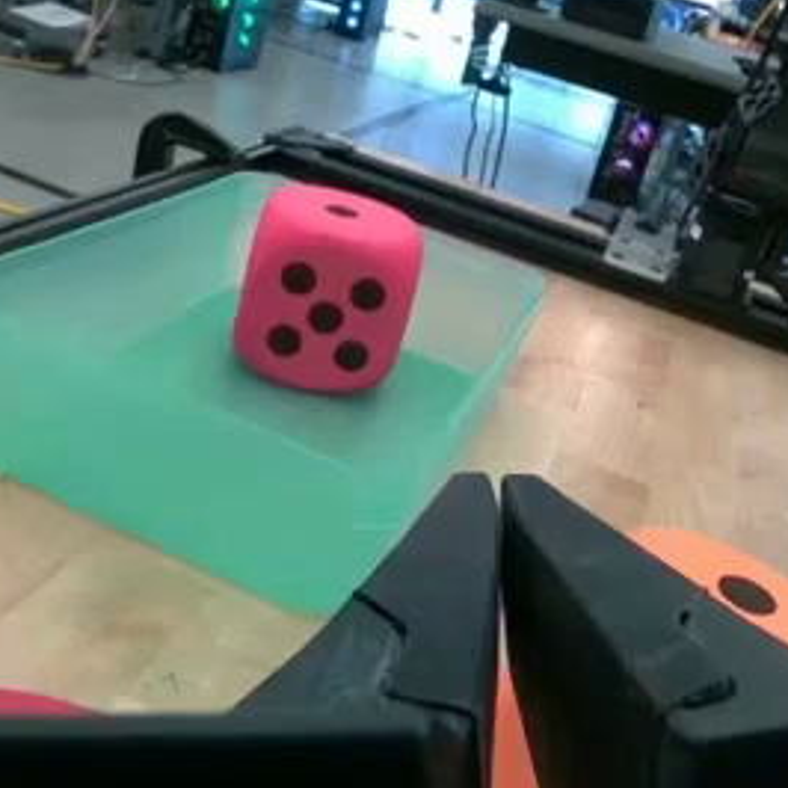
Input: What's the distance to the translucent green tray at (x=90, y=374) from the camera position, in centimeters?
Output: It's about 32.0 cm away.
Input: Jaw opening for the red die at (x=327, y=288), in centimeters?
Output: Close to 8.1 cm.
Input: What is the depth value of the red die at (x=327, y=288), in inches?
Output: Maybe 17.6 in.
